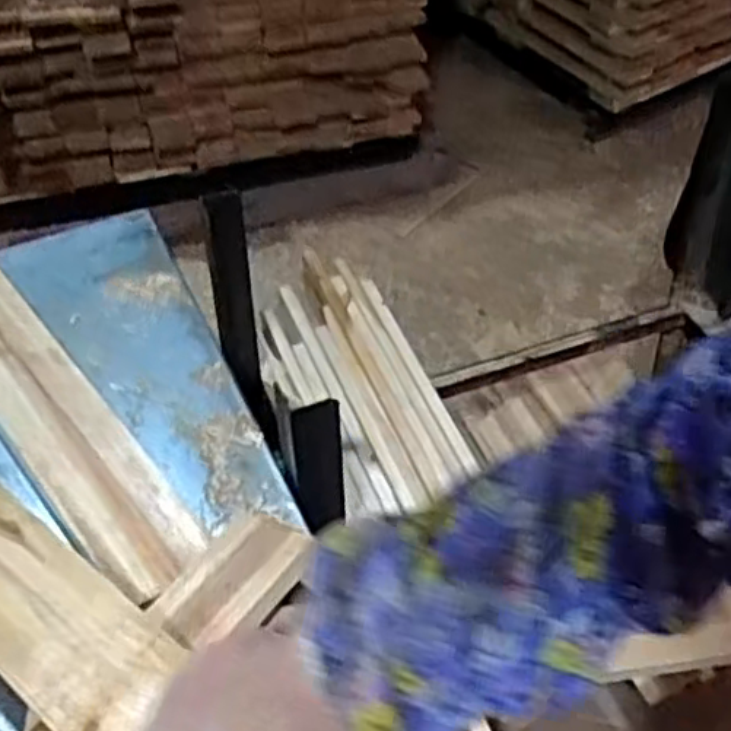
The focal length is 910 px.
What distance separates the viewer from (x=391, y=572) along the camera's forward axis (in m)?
0.381

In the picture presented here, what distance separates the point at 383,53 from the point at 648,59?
0.614 metres

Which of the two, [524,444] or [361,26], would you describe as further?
[361,26]

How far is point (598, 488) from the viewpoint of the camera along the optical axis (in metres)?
0.375

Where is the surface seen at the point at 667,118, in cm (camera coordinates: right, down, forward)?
(79.2, -64.6, 236.4)

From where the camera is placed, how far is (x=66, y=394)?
0.760 m

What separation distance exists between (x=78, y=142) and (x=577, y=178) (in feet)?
4.228

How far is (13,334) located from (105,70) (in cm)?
112.5

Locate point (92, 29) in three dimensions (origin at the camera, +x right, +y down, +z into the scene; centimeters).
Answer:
(-48.4, -59.8, 167.3)

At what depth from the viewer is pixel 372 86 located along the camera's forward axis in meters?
2.036

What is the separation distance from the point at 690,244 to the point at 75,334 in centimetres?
77.2

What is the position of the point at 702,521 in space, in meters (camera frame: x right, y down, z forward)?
(0.133, 0.062, 0.353)

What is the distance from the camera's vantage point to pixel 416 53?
2.155 m

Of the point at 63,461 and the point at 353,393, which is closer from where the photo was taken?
the point at 63,461

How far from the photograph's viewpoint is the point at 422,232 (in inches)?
81.15

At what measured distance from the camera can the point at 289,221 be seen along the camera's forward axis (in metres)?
2.160

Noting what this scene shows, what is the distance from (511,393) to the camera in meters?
1.401

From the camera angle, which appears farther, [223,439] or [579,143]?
[579,143]

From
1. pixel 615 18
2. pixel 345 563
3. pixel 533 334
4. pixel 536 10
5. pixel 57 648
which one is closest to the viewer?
pixel 345 563

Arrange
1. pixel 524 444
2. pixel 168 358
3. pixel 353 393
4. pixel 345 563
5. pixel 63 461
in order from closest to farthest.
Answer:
pixel 345 563 → pixel 63 461 → pixel 168 358 → pixel 353 393 → pixel 524 444

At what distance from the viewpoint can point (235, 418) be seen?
2.508 feet

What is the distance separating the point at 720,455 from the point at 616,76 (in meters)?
2.013

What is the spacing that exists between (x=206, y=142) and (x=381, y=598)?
5.762 feet
